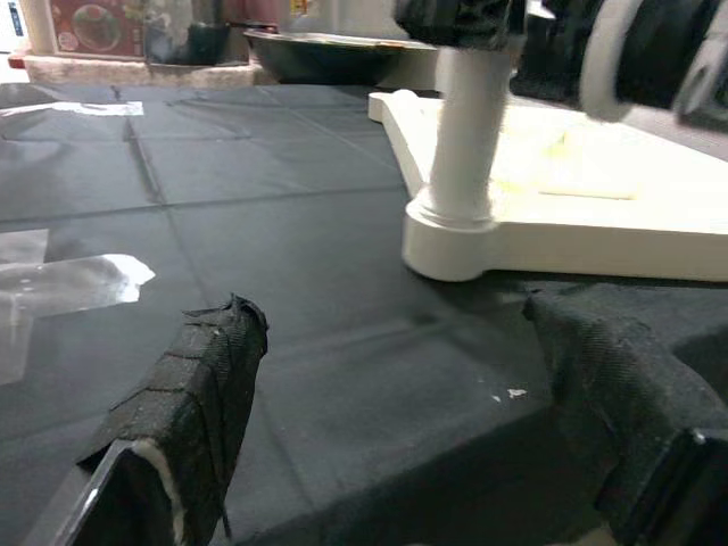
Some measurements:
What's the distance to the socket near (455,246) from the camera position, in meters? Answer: 0.263 m or so.
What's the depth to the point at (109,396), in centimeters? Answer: That's 18.1 cm.
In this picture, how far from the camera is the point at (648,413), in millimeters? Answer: 66 mm.
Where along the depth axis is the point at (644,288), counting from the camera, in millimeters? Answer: Roughly 278 mm.
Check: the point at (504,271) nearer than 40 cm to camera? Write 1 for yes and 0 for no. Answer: 1
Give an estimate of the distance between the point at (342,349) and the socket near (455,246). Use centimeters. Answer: 9.0 cm or so.
